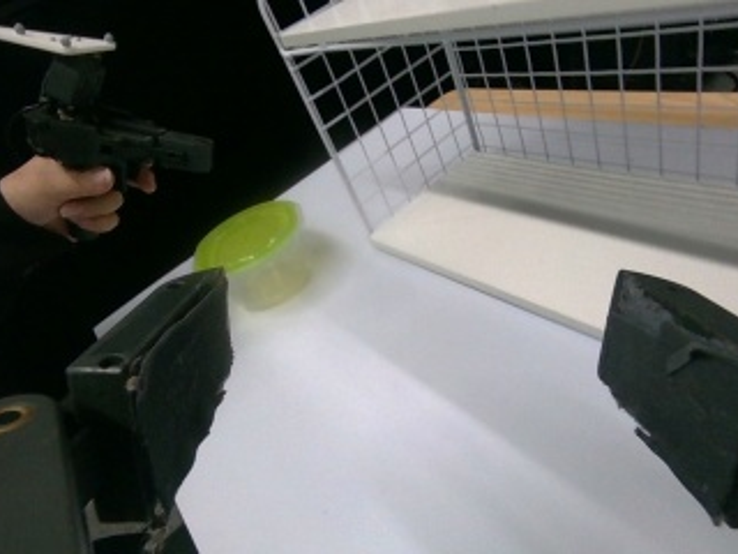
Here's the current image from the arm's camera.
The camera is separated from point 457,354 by 33.7cm.
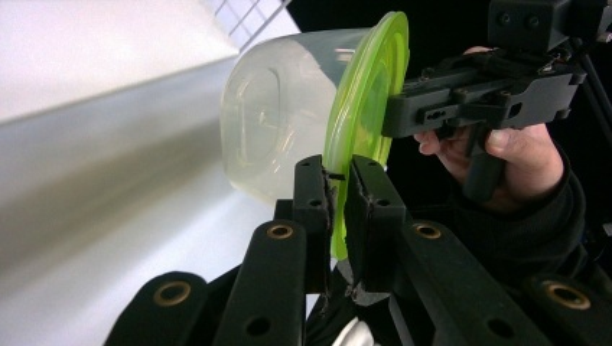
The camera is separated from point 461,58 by 22.1cm.
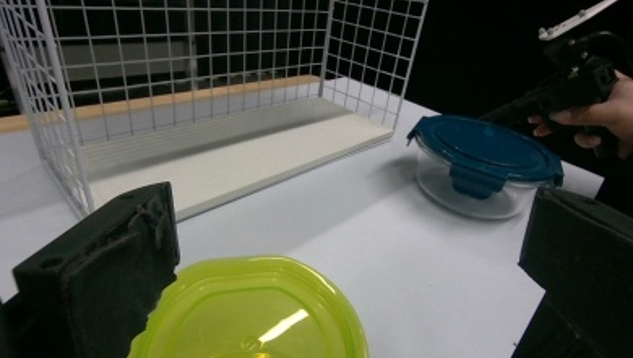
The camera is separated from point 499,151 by 38.4cm.
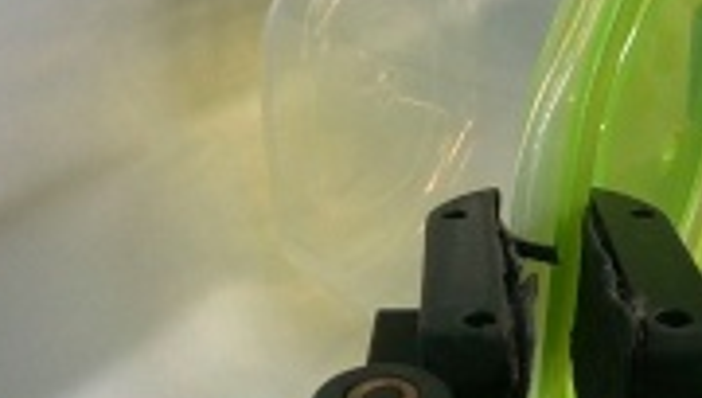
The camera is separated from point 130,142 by 15.6cm.
